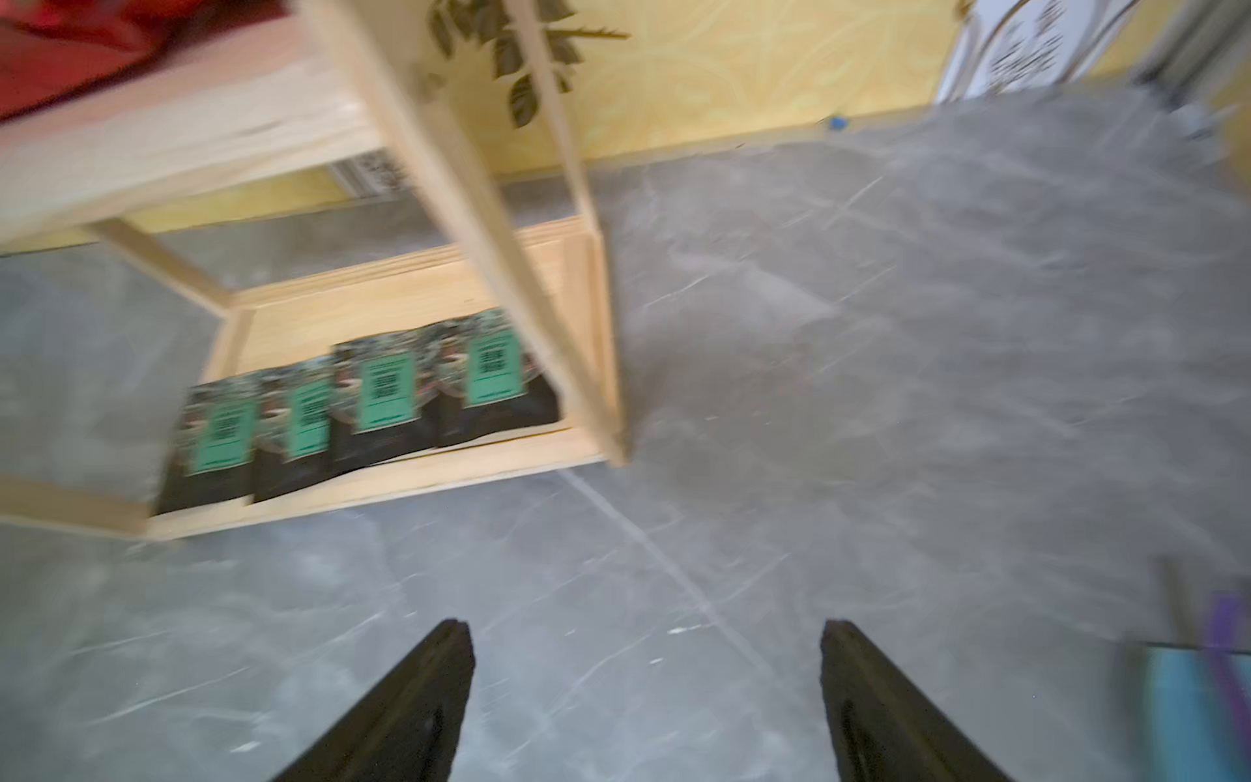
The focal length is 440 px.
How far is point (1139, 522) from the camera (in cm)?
22.3
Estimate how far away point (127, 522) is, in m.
0.268
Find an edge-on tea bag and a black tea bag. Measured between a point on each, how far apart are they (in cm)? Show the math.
Edge-on tea bag: at (497, 395), depth ≈ 27.7 cm
Black tea bag: at (293, 430), depth ≈ 28.7 cm
Difference in the image plane ≈ 13.9 cm
Depth difference = 28.7 - 27.7 = 1.0 cm
Straight-line distance = √(difference in the image plane² + depth difference²) = √(13.9² + 1.0²) = 13.9 cm
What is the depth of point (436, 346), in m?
0.304
